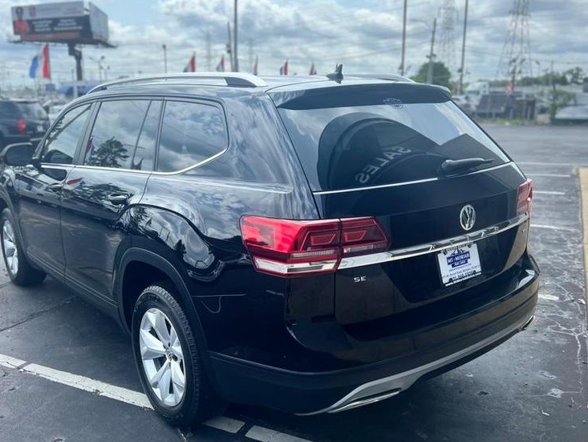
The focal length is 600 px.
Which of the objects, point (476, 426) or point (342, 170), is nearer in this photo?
point (342, 170)

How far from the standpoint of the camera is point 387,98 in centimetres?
311

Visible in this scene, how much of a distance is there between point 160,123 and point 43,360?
1862 millimetres

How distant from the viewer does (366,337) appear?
2.56 metres

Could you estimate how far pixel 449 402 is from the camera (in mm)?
3513

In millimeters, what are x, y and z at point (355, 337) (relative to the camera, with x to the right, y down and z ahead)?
(259, 487, 2539)

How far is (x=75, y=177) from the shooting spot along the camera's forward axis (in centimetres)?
402

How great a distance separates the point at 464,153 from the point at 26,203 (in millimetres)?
3513

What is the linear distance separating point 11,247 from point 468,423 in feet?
14.3

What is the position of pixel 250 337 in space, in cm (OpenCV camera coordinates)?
(-19, 50, 261)

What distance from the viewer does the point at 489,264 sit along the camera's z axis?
3.06 meters

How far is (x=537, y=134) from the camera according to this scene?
90.1 ft

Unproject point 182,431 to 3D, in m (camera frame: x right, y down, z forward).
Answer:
(-0.59, 1.12, 3.18)

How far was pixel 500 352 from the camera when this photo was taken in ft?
13.8

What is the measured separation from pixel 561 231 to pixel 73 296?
5891 mm

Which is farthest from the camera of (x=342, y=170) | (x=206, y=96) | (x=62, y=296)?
(x=62, y=296)

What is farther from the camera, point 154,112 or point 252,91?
point 154,112

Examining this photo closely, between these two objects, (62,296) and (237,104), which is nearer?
(237,104)

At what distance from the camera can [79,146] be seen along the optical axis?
4174mm

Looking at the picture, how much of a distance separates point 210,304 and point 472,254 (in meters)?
1.27

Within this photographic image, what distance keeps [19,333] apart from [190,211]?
241 centimetres

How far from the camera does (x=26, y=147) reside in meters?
5.07

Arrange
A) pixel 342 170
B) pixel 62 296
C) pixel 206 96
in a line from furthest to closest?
pixel 62 296
pixel 206 96
pixel 342 170
